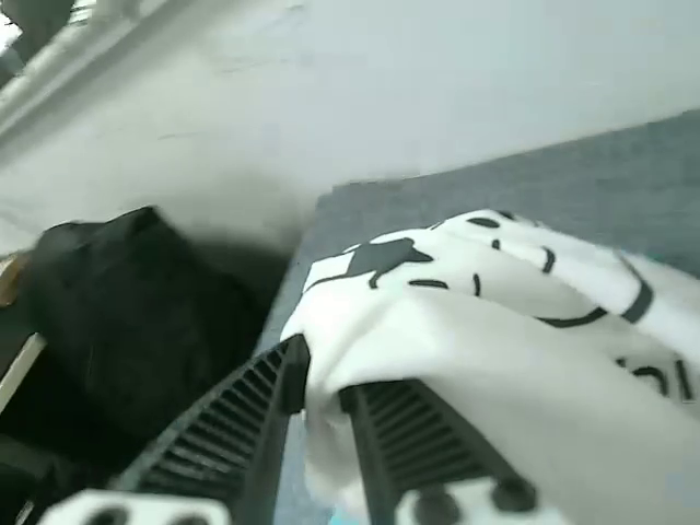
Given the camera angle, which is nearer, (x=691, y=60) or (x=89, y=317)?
(x=691, y=60)

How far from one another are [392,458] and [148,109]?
0.543 metres

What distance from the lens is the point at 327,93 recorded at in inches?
17.61

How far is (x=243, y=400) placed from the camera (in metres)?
0.103

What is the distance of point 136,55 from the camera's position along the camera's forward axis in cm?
47.9

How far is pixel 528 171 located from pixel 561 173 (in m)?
0.028

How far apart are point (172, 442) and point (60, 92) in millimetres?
596

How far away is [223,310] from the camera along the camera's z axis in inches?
21.51

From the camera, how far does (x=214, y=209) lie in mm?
665

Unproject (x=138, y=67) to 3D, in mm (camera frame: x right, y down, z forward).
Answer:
(-208, -195, 491)

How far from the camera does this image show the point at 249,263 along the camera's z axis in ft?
2.480

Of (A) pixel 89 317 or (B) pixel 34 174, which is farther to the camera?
(B) pixel 34 174

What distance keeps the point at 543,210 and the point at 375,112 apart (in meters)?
0.173

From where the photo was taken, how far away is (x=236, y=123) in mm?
515

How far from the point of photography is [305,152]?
52.0cm

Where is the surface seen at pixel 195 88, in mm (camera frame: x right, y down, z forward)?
(-152, -175, 493)

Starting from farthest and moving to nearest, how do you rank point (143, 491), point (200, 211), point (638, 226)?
1. point (200, 211)
2. point (638, 226)
3. point (143, 491)

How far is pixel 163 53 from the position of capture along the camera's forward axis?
0.466m

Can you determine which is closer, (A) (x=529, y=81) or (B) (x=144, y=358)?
(A) (x=529, y=81)

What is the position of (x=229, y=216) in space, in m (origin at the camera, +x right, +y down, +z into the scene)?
(-0.161, -0.065, 0.667)

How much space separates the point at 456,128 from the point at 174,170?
363 millimetres

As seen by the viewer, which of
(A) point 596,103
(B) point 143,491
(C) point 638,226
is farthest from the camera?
(A) point 596,103

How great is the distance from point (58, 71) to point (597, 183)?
0.502 metres
